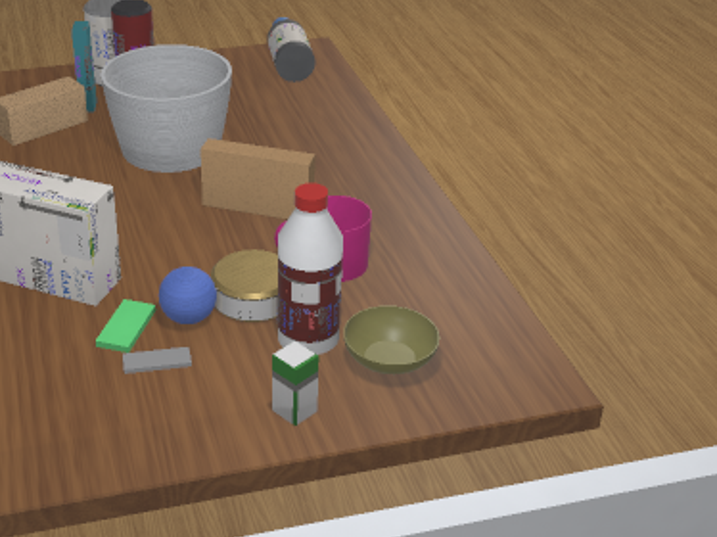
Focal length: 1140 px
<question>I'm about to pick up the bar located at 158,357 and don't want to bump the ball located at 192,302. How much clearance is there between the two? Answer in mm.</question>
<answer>28</answer>
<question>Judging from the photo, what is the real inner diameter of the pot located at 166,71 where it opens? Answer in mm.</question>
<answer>148</answer>
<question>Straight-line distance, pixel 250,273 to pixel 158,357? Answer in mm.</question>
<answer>132</answer>
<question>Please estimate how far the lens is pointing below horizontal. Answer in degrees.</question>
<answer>35</answer>
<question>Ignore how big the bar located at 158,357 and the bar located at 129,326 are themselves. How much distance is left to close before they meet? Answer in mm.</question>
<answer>6</answer>
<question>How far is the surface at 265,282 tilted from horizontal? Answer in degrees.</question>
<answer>2</answer>
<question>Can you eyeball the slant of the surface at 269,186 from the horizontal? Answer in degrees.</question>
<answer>90</answer>
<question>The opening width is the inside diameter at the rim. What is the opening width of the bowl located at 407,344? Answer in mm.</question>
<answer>87</answer>
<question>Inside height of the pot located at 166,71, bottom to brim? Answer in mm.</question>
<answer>103</answer>
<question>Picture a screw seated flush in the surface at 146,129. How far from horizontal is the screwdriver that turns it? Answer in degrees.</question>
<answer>10</answer>
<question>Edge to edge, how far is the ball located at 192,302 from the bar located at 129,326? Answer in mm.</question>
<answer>14</answer>
